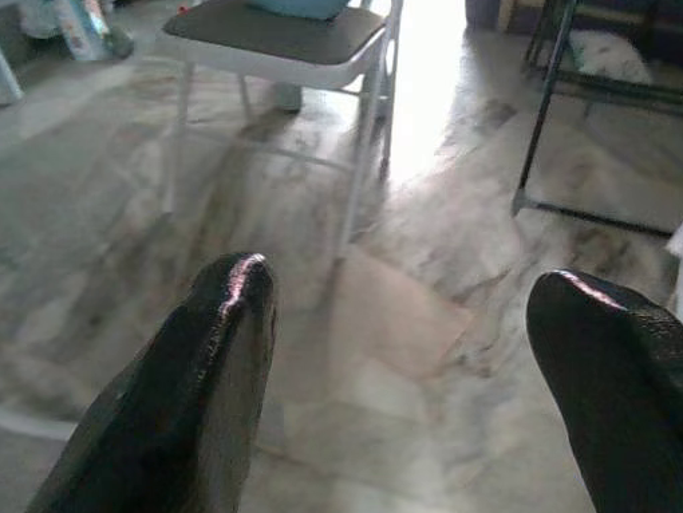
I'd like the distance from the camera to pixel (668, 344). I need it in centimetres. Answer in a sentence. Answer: Looking through the camera, pixel (668, 344) is about 6.7cm away.
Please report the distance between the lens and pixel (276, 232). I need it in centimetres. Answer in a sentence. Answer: From where the picture was taken, pixel (276, 232) is about 115.5cm away.
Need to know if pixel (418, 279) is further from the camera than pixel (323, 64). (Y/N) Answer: Y.
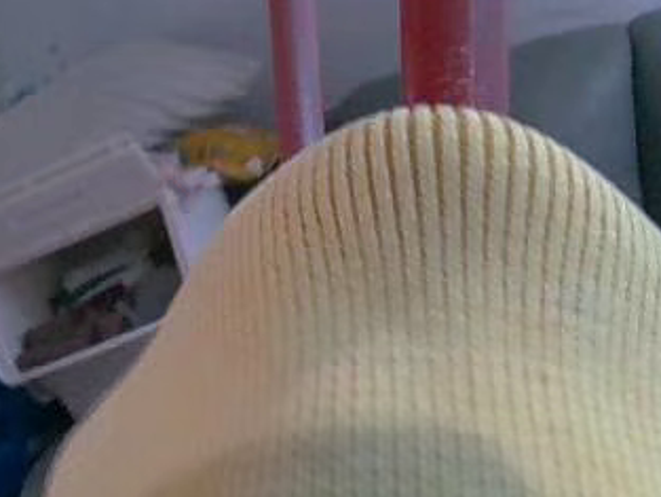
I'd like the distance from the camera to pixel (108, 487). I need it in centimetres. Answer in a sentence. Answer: Looking through the camera, pixel (108, 487) is about 8.7cm away.
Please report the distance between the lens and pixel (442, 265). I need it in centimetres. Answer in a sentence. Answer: From where the picture was taken, pixel (442, 265) is about 7.2cm away.
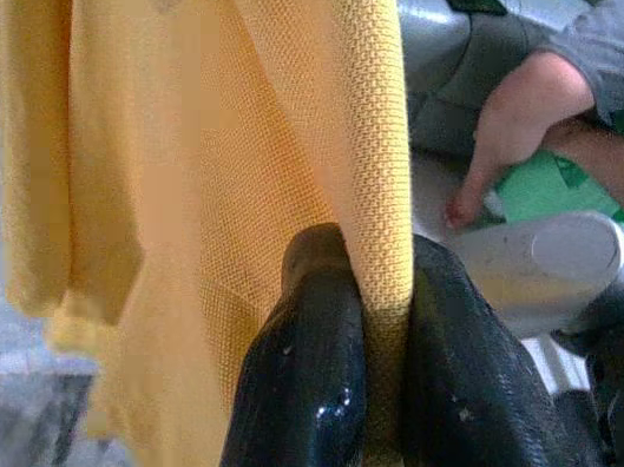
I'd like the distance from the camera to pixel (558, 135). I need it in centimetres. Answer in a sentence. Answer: Looking through the camera, pixel (558, 135) is about 94.7cm away.
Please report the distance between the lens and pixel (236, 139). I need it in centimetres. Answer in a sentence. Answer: From where the picture was taken, pixel (236, 139) is about 11.2cm away.
